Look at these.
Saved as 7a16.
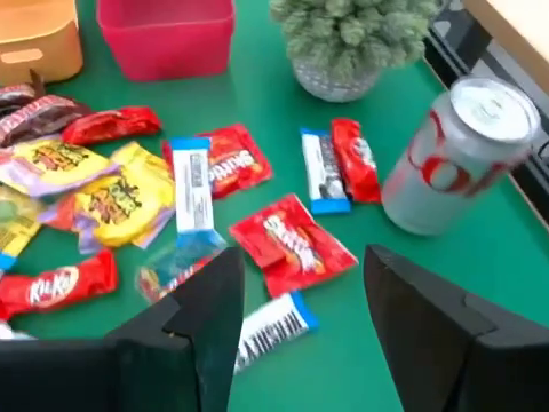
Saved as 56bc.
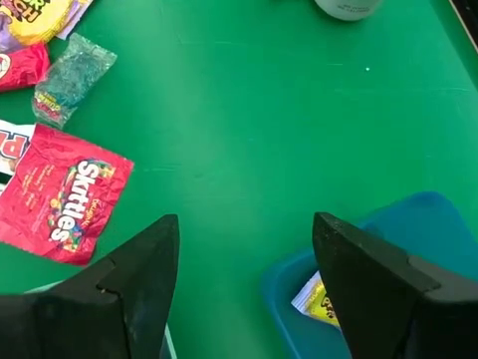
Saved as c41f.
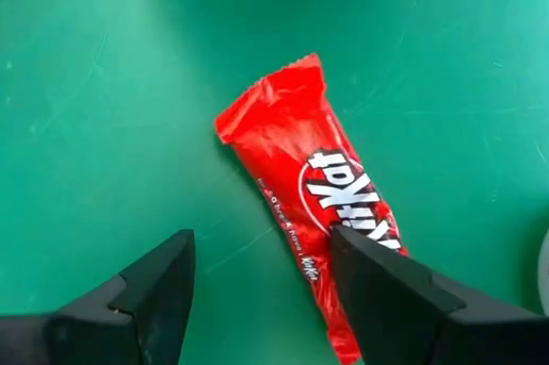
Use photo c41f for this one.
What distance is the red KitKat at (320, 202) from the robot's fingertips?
0.023 m
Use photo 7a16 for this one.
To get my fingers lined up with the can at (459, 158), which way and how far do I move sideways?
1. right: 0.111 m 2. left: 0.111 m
1. right: 0.111 m
